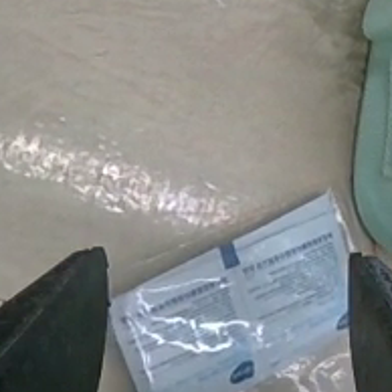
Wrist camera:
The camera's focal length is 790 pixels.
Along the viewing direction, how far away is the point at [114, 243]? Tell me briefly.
Roughly 29 cm from the viewpoint.
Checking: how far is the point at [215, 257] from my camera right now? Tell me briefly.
About 30 cm.
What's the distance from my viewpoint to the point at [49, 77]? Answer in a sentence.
That's 29 cm.
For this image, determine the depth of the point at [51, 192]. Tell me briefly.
29 cm, roughly.
